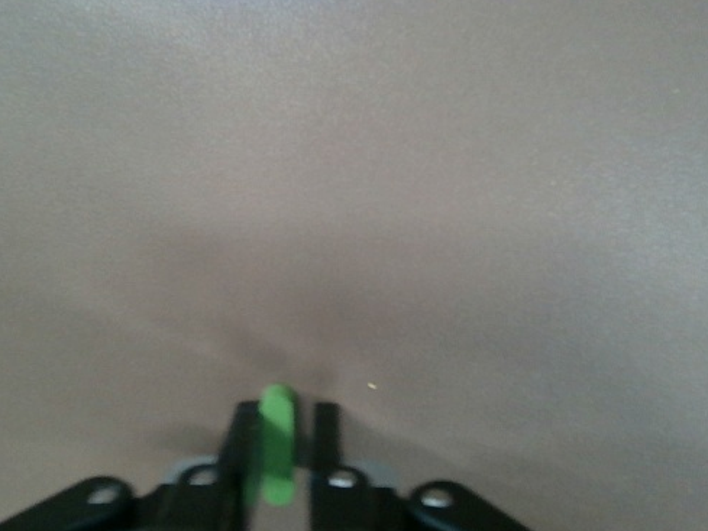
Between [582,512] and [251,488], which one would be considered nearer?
[251,488]

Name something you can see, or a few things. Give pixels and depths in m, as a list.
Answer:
- bright green foam letter [278,444]: 0.148 m

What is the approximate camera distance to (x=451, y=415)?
16.1cm

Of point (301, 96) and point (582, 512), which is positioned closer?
point (301, 96)

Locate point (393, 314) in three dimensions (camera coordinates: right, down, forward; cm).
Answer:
(1.0, 1.3, 15.5)

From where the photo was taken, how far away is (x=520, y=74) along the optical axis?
0.143 meters

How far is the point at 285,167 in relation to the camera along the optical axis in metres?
0.146

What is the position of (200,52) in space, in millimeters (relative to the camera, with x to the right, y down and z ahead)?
(-39, -55, 139)

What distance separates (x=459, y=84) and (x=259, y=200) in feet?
0.196

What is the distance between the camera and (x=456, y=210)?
0.150m

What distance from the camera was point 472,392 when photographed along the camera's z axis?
0.160 metres

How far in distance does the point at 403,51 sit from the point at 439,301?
6.7cm

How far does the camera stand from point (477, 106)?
14.4cm

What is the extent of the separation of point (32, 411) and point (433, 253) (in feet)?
0.400

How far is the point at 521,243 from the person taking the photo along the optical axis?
0.152 metres

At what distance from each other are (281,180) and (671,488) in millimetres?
142

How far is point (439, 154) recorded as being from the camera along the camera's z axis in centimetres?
14.6
